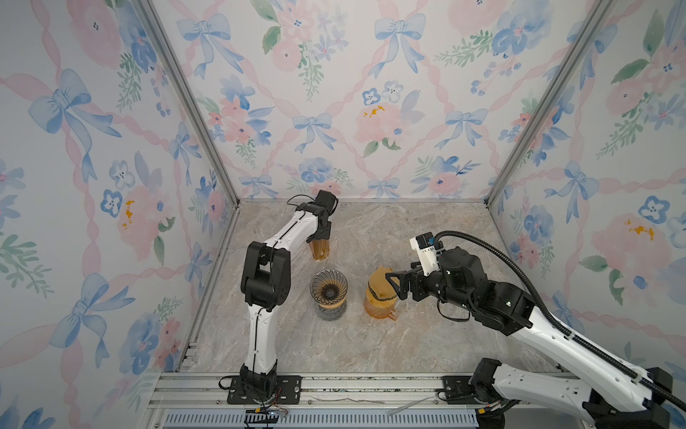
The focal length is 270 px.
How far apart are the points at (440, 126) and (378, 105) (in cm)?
25.5
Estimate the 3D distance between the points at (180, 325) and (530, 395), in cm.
98.4
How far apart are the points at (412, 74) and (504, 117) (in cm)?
39.1
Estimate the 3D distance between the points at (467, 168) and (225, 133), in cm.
100.2
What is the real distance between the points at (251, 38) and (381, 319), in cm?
96.0
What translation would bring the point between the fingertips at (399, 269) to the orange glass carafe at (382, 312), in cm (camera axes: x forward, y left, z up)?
20.5, 1.9, -17.6
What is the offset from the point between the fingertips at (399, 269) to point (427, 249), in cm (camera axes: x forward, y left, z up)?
-11.0, -4.0, 6.1
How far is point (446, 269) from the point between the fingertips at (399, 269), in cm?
20.5
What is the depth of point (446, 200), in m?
1.28
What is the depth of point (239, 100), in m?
0.93
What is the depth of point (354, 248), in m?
1.08
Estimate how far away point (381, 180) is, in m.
1.21
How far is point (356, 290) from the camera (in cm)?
96.1
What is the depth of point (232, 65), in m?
0.85
